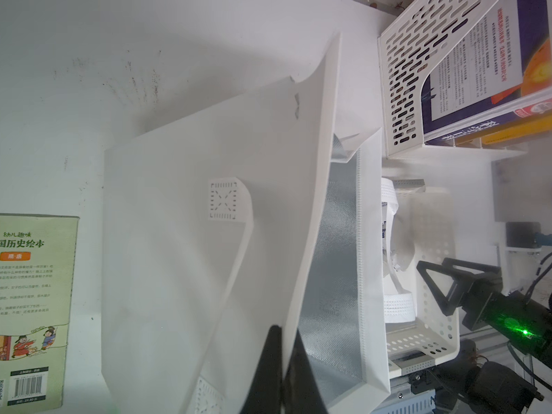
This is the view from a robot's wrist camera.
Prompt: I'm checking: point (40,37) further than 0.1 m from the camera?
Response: Yes

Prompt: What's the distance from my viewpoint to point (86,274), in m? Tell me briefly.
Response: Approximately 0.332 m.

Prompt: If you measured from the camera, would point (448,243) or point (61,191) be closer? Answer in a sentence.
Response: I'd say point (61,191).

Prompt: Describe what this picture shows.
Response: A wrist or gripper camera looks down at a white surface holding a large white bag-like or box-like object with a strap, with a book, white perforated baskets and some black equipment with a green light around it.

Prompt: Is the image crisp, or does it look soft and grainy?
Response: It looks somewhat soft and grainy.

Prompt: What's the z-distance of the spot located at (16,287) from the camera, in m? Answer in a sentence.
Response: It's about 0.307 m away.

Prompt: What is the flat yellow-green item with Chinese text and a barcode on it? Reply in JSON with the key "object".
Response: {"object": "book"}

